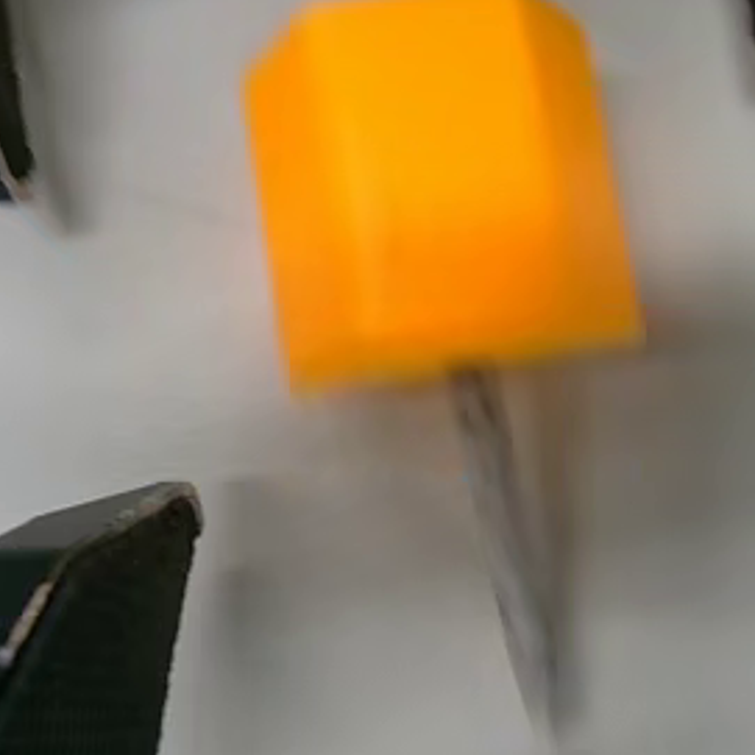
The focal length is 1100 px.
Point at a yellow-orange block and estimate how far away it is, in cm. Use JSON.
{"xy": [427, 123], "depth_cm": 8.8}
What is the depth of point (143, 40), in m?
0.11
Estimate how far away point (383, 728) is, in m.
0.11
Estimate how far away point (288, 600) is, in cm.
10.7
